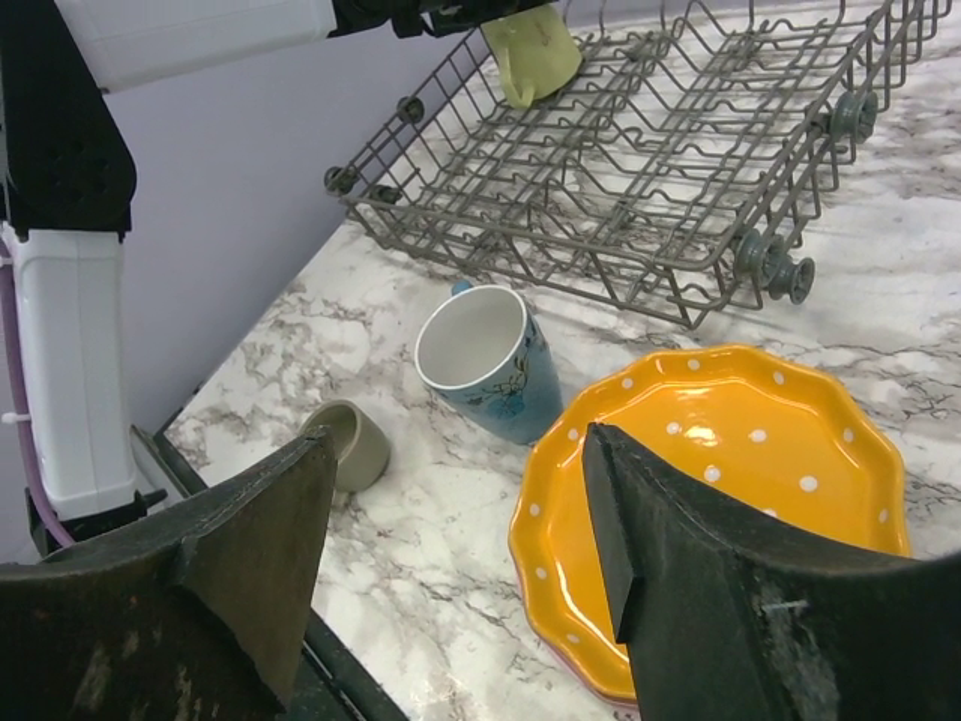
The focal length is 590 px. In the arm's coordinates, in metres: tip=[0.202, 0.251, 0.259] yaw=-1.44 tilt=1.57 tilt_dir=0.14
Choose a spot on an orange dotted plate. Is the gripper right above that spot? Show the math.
Orange dotted plate: pixel (762, 427)
Where the gripper would land: (676, 661)
Error right in the picture ≈ 0.078 m
Error up in the picture ≈ 0.096 m
Picture right, in the arm's axes = (cos(yaw), sin(yaw)) = (cos(-1.44), sin(-1.44)) = (0.130, -0.991)
Picture up, in the arm's axes = (-sin(yaw), cos(yaw)) = (0.991, 0.130)
Move = error right · picture right + error up · picture up = 0.078 · (0.130, -0.991) + 0.096 · (0.991, 0.130) = (0.105, -0.065) m
Target = tip + move = (0.202, 0.251) + (0.105, -0.065) = (0.307, 0.186) m
Distance to move = √(0.105² + (-0.065)²) = 0.123 m
Lined up (within 0.02 m)? 0.123 ≥ 0.02, so no
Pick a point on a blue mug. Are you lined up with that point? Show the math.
Blue mug: pixel (482, 353)
Where the gripper would land: (676, 661)
Error right in the picture ≈ -0.083 m
Error up in the picture ≈ 0.199 m
Picture right, in the arm's axes = (cos(yaw), sin(yaw)) = (cos(-1.44), sin(-1.44)) = (0.130, -0.991)
Picture up, in the arm's axes = (-sin(yaw), cos(yaw)) = (0.991, 0.130)
Move = error right · picture right + error up · picture up = -0.083 · (0.130, -0.991) + 0.199 · (0.991, 0.130) = (0.186, 0.108) m
Target = tip + move = (0.202, 0.251) + (0.186, 0.108) = (0.388, 0.359) m
Distance to move = √(0.186² + 0.108²) = 0.215 m
Lined up (within 0.02 m)? 0.215 ≥ 0.02, so no
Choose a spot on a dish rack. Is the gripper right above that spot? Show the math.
Dish rack: pixel (655, 191)
Where the gripper would land: (676, 661)
Error right in the picture ≈ 0.063 m, ignoring height (the point only appears left of the landing spot because of the viewpoint)
Error up in the picture ≈ 0.360 m
Picture right, in the arm's axes = (cos(yaw), sin(yaw)) = (cos(-1.44), sin(-1.44)) = (0.130, -0.991)
Picture up, in the arm's axes = (-sin(yaw), cos(yaw)) = (0.991, 0.130)
Move = error right · picture right + error up · picture up = 0.063 · (0.130, -0.991) + 0.360 · (0.991, 0.130) = (0.365, -0.016) m
Target = tip + move = (0.202, 0.251) + (0.365, -0.016) = (0.567, 0.235) m
Distance to move = √(0.365² + (-0.016)²) = 0.365 m
Lined up (within 0.02 m)? 0.365 ≥ 0.02, so no
